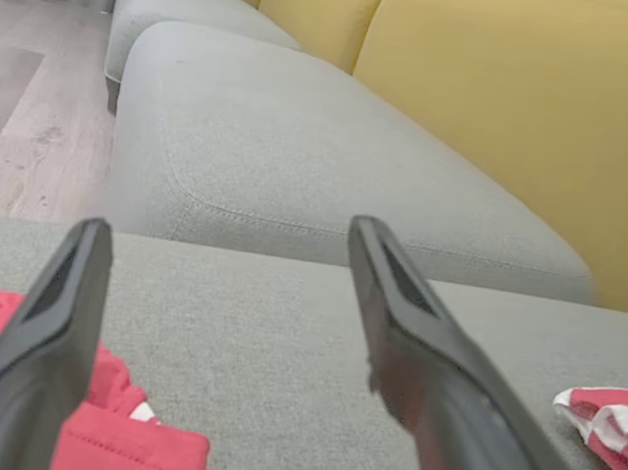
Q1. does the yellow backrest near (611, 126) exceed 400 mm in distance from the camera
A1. yes

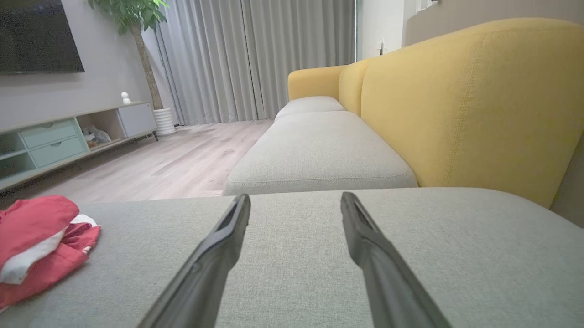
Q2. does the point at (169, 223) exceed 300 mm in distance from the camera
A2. yes

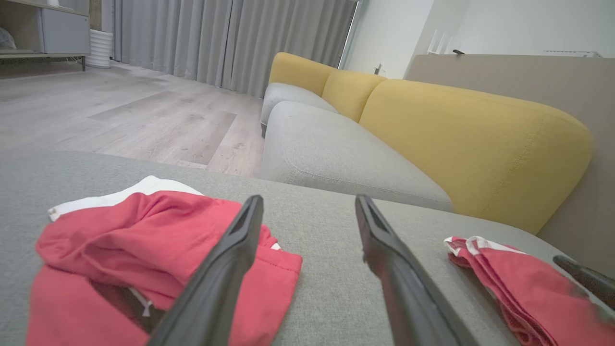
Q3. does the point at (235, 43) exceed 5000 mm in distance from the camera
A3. no

